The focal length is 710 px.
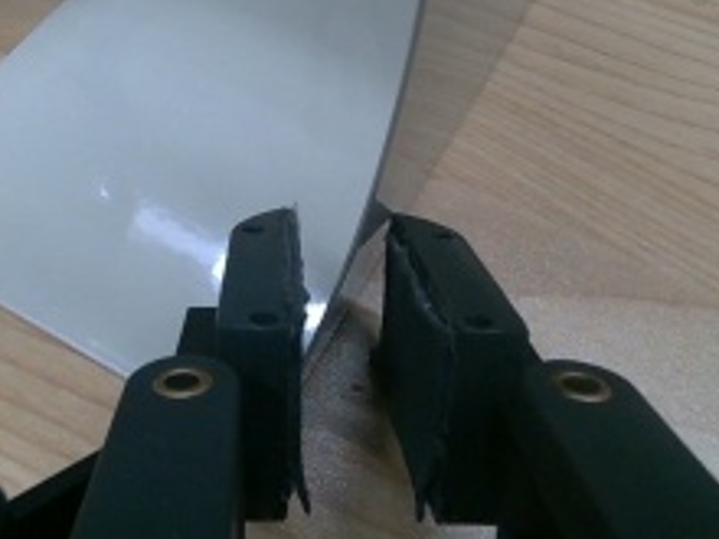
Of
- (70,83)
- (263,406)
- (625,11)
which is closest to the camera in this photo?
(263,406)

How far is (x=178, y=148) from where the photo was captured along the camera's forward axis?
0.422ft

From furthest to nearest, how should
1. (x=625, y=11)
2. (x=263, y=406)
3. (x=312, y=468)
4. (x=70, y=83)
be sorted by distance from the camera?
(x=625, y=11) > (x=70, y=83) > (x=312, y=468) > (x=263, y=406)

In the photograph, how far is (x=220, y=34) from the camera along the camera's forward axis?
0.472ft

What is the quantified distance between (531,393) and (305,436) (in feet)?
0.155

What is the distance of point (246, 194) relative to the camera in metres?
0.125

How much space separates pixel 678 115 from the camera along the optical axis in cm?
14.3

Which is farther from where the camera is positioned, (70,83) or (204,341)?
(70,83)

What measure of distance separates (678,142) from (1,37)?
0.136 m

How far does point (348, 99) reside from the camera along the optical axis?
0.451 ft

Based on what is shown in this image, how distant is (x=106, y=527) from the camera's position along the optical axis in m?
0.049

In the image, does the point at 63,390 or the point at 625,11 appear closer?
the point at 63,390

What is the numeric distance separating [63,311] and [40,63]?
0.057 metres

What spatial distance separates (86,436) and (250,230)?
0.043 m

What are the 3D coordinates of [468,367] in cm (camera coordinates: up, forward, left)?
(-0.9, 6.9, -1.0)

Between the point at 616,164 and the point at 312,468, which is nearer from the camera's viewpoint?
the point at 312,468

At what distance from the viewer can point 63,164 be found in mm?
125

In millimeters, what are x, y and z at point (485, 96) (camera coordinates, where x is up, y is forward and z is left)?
(34, 141, -24)

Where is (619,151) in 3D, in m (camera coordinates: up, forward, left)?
(0.022, 0.137, -0.048)

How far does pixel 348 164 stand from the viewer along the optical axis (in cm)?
13.0

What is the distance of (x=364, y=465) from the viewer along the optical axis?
10.4 centimetres

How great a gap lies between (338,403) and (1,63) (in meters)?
0.097

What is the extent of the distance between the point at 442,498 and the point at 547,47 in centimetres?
10.6
